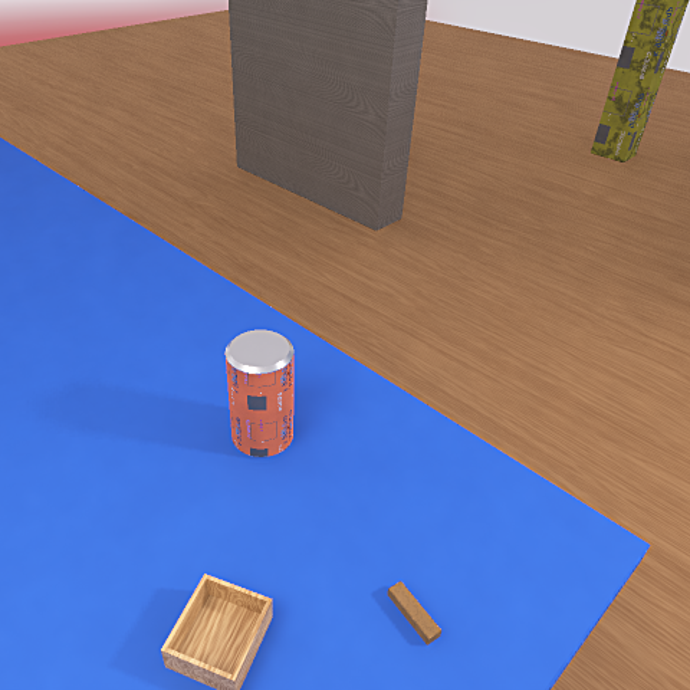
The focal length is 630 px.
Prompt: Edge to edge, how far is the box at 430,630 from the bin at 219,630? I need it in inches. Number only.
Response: 4

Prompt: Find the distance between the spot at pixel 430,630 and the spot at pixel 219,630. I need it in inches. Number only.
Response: 7

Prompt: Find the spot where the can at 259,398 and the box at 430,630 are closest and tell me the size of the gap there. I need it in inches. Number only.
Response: 7

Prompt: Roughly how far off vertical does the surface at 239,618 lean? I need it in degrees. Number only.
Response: 90

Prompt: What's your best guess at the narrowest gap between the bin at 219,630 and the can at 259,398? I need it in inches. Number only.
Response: 6

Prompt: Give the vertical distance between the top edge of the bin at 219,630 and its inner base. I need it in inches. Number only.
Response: 1

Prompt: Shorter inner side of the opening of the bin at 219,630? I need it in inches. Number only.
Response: 2

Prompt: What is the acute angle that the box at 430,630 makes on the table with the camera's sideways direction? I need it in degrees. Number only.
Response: 55

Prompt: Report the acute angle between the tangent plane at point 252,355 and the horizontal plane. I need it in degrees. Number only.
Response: 0

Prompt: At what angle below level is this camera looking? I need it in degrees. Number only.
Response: 38

